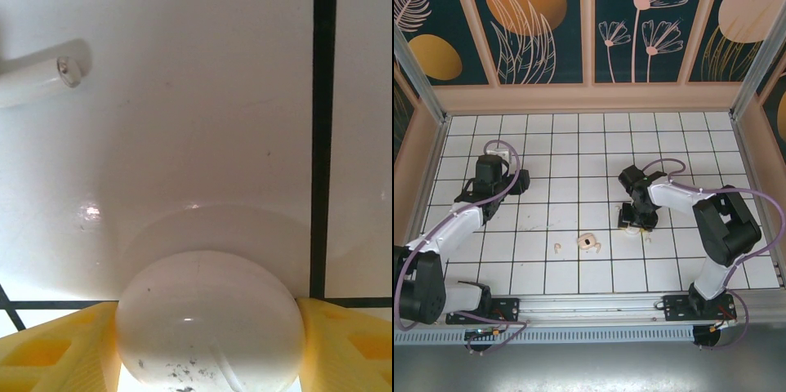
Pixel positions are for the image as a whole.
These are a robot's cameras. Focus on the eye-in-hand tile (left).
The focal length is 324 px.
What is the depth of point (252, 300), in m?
0.075
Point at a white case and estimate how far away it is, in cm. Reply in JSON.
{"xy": [208, 302], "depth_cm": 7.5}
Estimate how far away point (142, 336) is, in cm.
7.9
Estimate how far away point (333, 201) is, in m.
0.074
